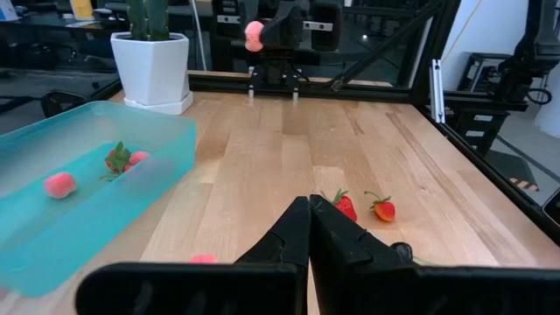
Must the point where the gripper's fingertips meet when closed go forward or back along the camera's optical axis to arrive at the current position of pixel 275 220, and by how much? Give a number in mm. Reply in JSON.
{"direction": "forward", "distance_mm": 234}

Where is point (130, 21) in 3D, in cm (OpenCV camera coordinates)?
(-27.4, -25.1, 50.7)

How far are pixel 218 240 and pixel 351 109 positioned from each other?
1.541 feet

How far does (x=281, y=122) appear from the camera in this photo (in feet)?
1.894

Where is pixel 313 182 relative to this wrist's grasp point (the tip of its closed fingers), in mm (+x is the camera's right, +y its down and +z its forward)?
(35, 13, 304)

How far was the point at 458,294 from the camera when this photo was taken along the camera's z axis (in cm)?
3.5

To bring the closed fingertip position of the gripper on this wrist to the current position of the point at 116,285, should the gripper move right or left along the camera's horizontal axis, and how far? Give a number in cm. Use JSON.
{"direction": "left", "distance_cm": 3.0}

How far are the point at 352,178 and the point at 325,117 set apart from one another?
0.732 feet

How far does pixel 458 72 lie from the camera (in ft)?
10.449

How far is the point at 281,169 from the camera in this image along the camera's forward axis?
43.7cm

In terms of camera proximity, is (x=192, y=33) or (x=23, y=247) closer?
(x=23, y=247)

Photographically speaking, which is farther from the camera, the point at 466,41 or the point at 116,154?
the point at 466,41

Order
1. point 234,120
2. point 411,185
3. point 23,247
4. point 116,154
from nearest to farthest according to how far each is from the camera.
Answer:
point 23,247 < point 116,154 < point 411,185 < point 234,120

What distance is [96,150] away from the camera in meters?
0.446

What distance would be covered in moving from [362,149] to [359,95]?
260mm

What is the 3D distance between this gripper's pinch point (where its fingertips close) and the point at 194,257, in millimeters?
199

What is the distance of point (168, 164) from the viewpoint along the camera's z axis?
0.360m

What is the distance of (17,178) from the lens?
1.163 feet

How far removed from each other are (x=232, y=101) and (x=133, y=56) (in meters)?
0.224

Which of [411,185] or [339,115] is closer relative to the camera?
[411,185]

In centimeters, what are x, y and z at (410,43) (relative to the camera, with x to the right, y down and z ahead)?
(32.0, -29.2, 70.1)

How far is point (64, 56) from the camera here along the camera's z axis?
10.831 feet

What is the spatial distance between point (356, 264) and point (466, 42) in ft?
12.411

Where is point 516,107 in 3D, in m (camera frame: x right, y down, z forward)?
(0.609, -0.138, 0.728)

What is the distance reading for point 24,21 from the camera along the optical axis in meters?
1.719

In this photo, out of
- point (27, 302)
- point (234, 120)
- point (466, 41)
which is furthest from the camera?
point (466, 41)

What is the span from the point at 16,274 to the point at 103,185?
170 mm
